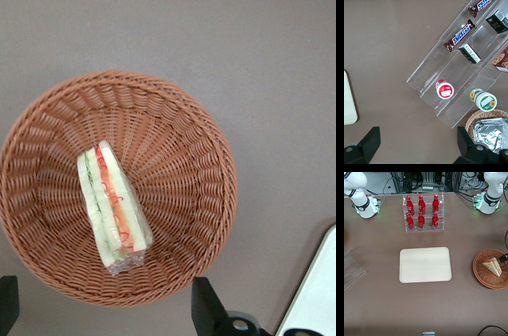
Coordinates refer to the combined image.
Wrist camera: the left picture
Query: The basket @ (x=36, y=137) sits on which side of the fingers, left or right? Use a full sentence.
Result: To line up with the basket @ (x=36, y=137), the gripper must shift left.
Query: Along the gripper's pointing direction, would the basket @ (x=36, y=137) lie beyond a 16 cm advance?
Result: yes
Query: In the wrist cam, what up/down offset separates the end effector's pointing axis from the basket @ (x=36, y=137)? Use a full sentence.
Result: According to the wrist camera, the basket @ (x=36, y=137) sits relative to the claw's center line at 7.9 cm up.
